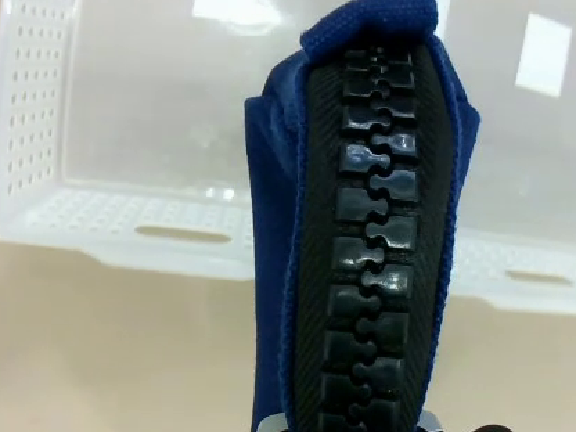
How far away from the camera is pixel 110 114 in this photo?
29.9cm

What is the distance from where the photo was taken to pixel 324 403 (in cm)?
7.8

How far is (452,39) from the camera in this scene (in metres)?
0.29

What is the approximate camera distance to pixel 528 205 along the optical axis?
0.32 m

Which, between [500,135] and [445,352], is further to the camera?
[445,352]

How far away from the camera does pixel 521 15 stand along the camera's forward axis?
0.29m

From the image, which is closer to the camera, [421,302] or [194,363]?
[421,302]

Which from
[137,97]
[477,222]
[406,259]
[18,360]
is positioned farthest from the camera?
[18,360]

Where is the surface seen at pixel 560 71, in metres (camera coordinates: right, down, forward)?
(0.182, -0.101, 0.298)

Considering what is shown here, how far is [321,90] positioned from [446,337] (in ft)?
1.02

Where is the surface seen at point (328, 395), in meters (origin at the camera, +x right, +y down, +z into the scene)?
(0.006, 0.029, 0.078)

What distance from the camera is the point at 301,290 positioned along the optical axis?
0.264ft

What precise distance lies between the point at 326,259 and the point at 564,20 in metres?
0.31

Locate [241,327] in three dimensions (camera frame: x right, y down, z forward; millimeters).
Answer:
(-33, 76, 342)

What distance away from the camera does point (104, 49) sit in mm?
288

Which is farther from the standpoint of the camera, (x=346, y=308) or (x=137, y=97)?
(x=137, y=97)

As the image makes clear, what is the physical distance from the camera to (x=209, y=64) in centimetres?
29.4

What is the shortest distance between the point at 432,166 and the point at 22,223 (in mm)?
242

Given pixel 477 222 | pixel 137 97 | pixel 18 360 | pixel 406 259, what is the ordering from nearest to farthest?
pixel 406 259 < pixel 137 97 < pixel 477 222 < pixel 18 360

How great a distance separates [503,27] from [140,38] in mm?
228

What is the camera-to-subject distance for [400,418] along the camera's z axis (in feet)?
0.25

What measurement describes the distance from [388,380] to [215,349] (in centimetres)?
28.7

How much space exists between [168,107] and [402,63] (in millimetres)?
241
